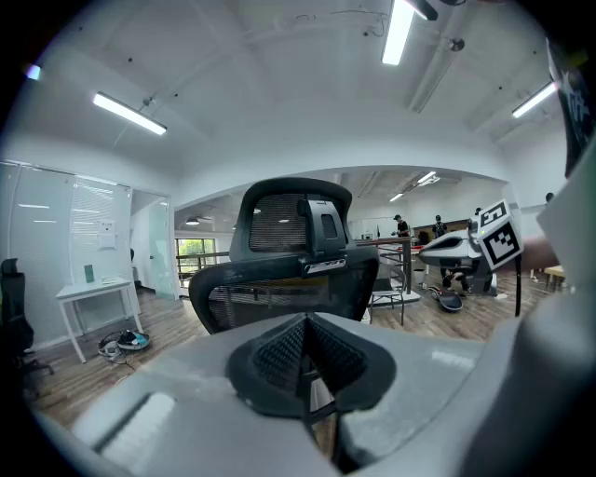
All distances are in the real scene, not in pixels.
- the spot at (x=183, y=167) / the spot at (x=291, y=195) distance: 4.12 metres.
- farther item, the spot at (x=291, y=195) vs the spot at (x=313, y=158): The spot at (x=313, y=158).
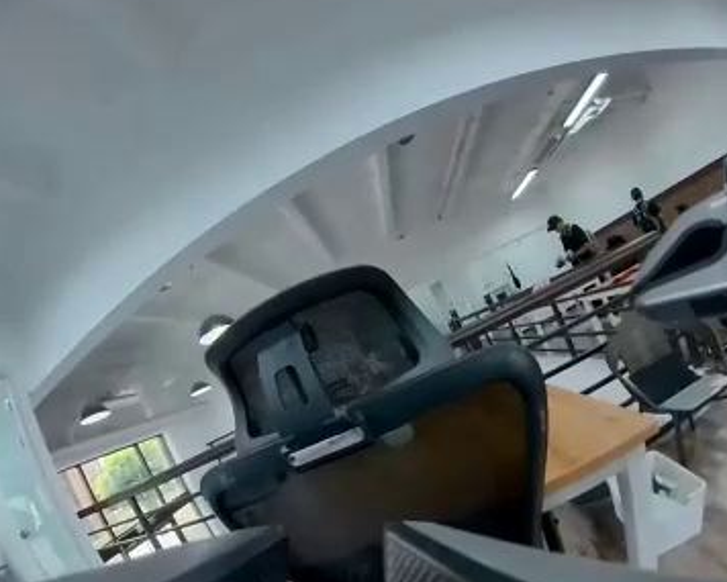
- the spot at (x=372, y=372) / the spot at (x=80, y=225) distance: 2.81 metres.
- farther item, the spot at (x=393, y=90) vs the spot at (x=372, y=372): The spot at (x=393, y=90).
